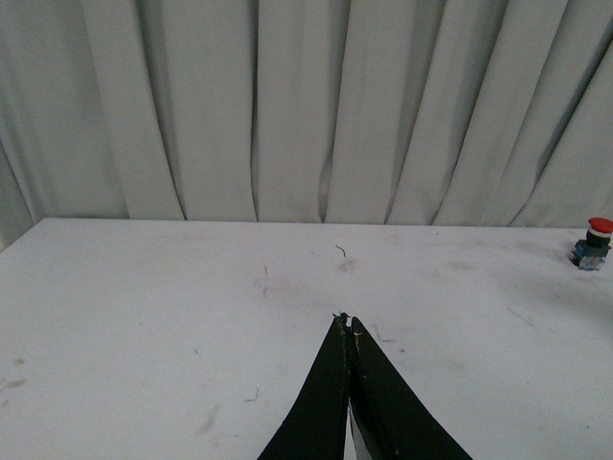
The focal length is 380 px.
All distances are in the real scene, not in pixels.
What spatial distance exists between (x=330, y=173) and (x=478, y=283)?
278mm

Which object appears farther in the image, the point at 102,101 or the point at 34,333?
the point at 102,101

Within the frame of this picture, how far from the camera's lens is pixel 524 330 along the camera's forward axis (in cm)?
47.4

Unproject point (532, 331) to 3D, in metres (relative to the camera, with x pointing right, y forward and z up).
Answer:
(0.281, 0.473, -0.119)

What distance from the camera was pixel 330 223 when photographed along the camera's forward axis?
2.247 feet

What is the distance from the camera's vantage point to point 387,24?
1.587ft

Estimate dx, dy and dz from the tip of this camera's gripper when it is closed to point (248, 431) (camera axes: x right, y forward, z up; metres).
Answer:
(-0.062, 0.243, -0.157)

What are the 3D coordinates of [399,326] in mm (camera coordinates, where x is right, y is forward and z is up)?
(115, 472, -113)

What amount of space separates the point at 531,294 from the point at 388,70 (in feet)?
1.22

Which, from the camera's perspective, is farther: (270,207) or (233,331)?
(270,207)

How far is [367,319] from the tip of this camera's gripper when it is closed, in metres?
0.39

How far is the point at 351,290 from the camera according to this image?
0.53 m

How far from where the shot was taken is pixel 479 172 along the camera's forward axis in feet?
2.01

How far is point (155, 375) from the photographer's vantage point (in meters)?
0.39

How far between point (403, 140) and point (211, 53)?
30.3 centimetres

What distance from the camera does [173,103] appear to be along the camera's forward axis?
539 mm

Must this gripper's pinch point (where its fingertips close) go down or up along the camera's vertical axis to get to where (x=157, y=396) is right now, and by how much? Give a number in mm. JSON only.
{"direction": "down", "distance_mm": 137}

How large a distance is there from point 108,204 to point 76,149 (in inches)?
4.15

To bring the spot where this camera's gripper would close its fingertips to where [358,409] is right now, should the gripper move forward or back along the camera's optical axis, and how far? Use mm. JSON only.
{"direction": "back", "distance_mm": 22}

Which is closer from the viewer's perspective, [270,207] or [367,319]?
[367,319]

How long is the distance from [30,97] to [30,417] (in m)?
0.43

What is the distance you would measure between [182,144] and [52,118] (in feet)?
0.62

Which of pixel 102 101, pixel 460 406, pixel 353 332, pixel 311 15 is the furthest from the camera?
pixel 102 101

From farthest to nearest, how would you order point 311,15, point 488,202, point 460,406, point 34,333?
point 488,202, point 311,15, point 34,333, point 460,406

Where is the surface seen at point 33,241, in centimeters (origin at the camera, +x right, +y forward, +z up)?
(-43.4, 59.9, -1.0)

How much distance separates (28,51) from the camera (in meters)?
0.50

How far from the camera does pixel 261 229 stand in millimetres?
660
